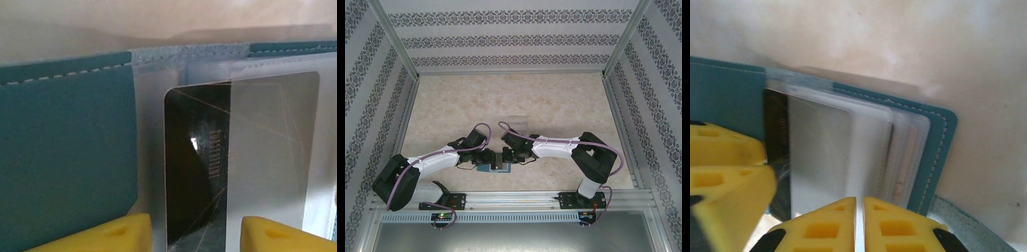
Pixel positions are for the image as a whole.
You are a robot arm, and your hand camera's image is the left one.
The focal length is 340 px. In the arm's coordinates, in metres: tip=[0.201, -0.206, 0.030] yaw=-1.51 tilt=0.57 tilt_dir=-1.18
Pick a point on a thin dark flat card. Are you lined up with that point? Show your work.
Thin dark flat card: pixel (196, 174)
Going straight down, the gripper lands at: (193, 228)
Error right in the image ≈ 0.001 m
Error up in the image ≈ 0.017 m
Image right, in the arm's axes = (cos(yaw), sin(yaw)) = (cos(-1.51), sin(-1.51)) = (0.061, -0.998)
Image up, in the arm's axes = (-sin(yaw), cos(yaw)) = (0.998, 0.061)
Move = error right * image right + error up * image up = 0.001 * (0.061, -0.998) + 0.017 * (0.998, 0.061) = (0.017, 0.000) m
Target = tip + move = (0.201, -0.206) + (0.017, 0.000) = (0.218, -0.206) m
Length of the move = sqrt(0.017^2 + 0.000^2) = 0.017 m
Lined up (within 0.02 m)? 0.017 < 0.02, so yes
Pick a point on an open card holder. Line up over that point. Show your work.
Open card holder: pixel (30, 149)
Going straight down, the gripper lands at: (193, 228)
Error right in the image ≈ -0.039 m
Error up in the image ≈ 0.033 m
Image right, in the arm's axes = (cos(yaw), sin(yaw)) = (cos(-1.51), sin(-1.51)) = (0.061, -0.998)
Image up, in the arm's axes = (-sin(yaw), cos(yaw)) = (0.998, 0.061)
Move = error right * image right + error up * image up = -0.039 * (0.061, -0.998) + 0.033 * (0.998, 0.061) = (0.031, 0.041) m
Target = tip + move = (0.201, -0.206) + (0.031, 0.041) = (0.232, -0.165) m
Length of the move = sqrt(0.031^2 + 0.041^2) = 0.051 m
Already lined up (within 0.02 m)? 0.051 >= 0.02, so no
